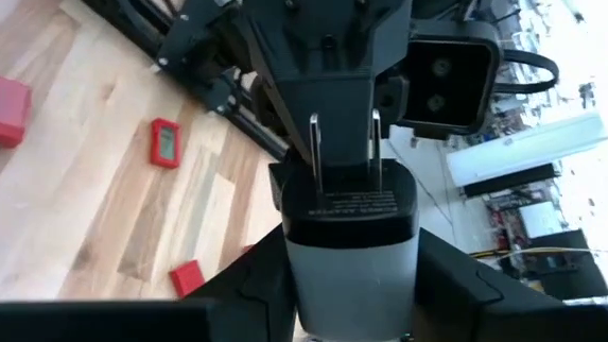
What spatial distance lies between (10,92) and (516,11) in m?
5.561

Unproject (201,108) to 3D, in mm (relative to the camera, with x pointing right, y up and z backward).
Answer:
(-163, 99, -555)

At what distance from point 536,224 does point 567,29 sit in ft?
7.915

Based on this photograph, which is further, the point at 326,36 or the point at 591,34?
the point at 591,34

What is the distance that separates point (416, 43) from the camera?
0.161 metres

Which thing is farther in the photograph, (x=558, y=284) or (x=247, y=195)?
(x=558, y=284)

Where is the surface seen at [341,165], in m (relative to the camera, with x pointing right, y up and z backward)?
(0.009, 0.001, -0.083)

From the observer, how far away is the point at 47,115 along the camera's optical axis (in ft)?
1.210

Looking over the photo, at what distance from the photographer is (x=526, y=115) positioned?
14.533 ft

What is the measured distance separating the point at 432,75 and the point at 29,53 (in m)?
0.417

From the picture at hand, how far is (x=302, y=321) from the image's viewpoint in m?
0.084

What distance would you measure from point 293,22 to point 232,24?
0.370 m

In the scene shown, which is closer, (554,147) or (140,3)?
(140,3)

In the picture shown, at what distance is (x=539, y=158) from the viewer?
425.4 cm

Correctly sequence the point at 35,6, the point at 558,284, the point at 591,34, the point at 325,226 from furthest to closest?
the point at 591,34
the point at 558,284
the point at 35,6
the point at 325,226

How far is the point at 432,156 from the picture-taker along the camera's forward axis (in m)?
4.925

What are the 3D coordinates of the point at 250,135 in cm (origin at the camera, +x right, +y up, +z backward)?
(-9.6, 6.5, -63.2)

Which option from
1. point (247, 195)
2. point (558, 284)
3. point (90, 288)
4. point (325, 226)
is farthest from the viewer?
point (558, 284)

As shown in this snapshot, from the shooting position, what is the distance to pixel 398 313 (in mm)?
80

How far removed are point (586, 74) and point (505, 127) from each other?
105.3cm

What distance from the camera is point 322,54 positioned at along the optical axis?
4.15 inches

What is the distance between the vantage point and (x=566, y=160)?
410.3cm
